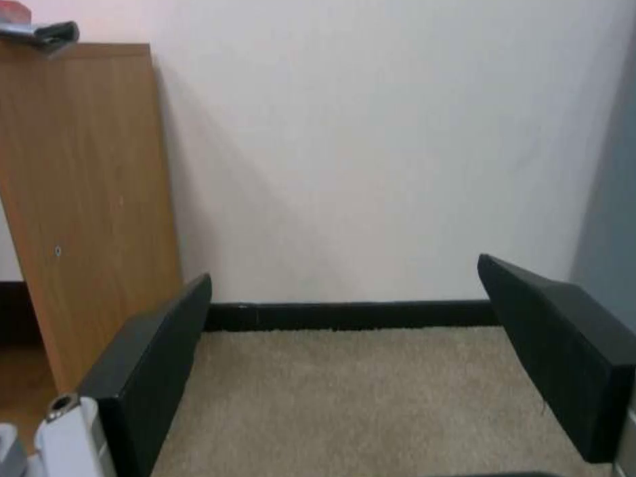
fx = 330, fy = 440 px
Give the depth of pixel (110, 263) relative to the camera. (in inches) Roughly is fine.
around 17 in
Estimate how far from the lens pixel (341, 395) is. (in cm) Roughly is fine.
around 61 cm
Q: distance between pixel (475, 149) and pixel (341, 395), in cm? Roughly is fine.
around 43 cm
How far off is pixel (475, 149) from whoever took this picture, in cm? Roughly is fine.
around 63 cm
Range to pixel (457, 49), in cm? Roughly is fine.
around 58 cm
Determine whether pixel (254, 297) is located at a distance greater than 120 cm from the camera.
no
